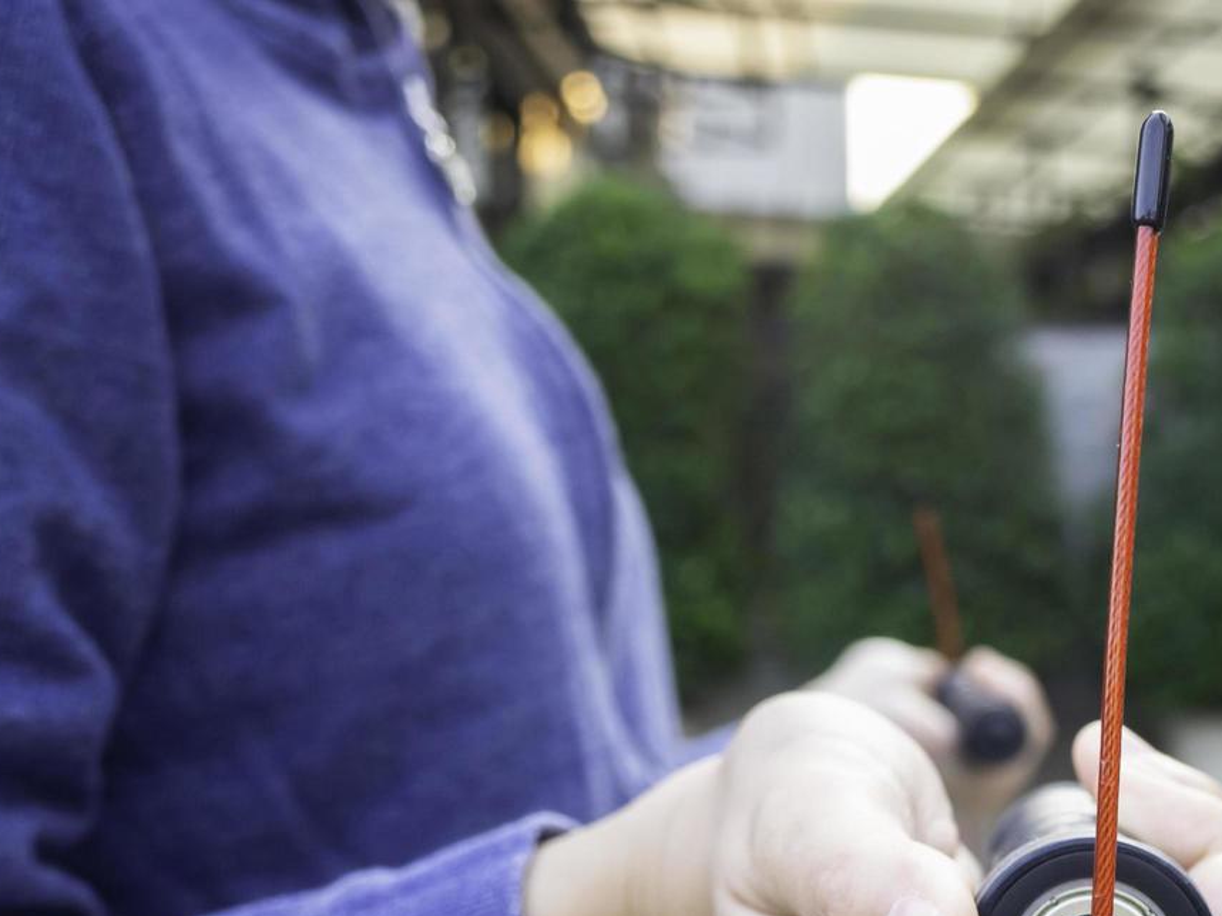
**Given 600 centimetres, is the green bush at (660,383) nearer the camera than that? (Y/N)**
Y

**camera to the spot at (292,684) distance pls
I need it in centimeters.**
74.9 centimetres

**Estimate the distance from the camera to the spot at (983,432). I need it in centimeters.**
462.5 centimetres

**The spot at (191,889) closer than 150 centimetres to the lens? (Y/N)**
Y

